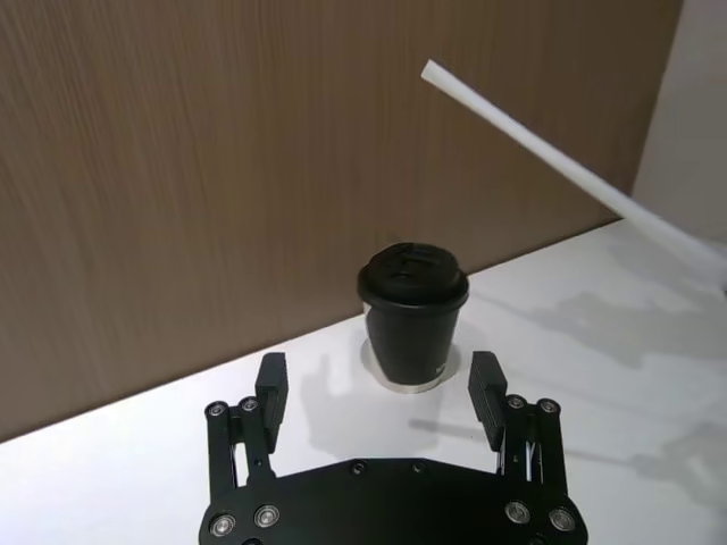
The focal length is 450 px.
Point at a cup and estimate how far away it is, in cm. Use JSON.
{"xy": [412, 313], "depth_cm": 33.1}
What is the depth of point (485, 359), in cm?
17.3
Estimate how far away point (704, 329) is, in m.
0.411
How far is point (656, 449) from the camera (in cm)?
30.0
